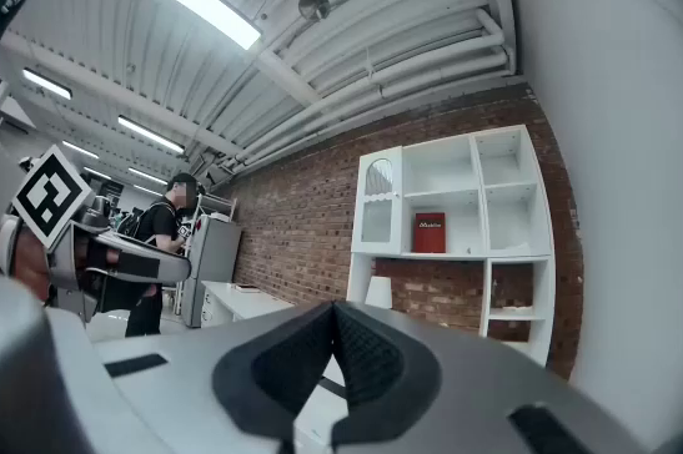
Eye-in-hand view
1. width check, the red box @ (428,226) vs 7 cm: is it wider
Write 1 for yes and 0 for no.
1
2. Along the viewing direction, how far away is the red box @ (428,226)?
It's about 1024 mm away.
